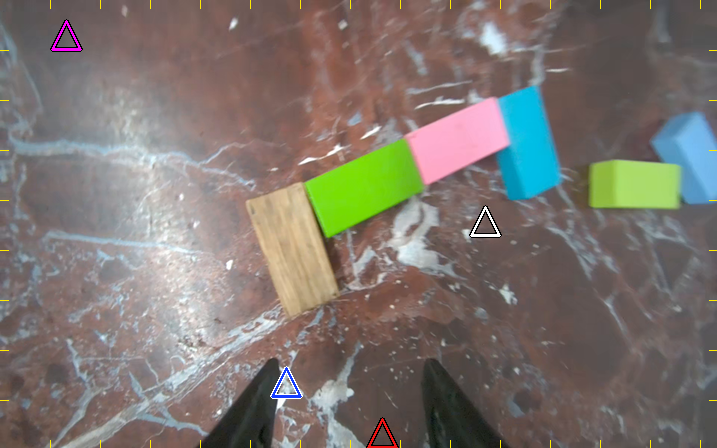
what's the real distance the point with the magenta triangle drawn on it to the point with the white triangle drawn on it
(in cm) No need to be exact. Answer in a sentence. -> A string stretched from the point with the magenta triangle drawn on it to the point with the white triangle drawn on it would measure 24 centimetres.
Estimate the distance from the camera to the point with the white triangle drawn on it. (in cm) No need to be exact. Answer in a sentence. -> The point with the white triangle drawn on it is at a depth of 17 centimetres.
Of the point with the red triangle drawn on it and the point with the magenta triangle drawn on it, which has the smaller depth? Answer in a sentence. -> Between the point with the red triangle drawn on it and the point with the magenta triangle drawn on it, the one more in the foreground is the point with the magenta triangle drawn on it.
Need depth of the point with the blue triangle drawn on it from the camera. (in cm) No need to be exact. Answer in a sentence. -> From the viewpoint of this photo, the point with the blue triangle drawn on it is 14 centimetres away.
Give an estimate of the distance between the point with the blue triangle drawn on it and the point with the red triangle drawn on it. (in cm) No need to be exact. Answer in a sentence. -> Straight-line distance, the point with the blue triangle drawn on it to the point with the red triangle drawn on it: 7 centimetres.
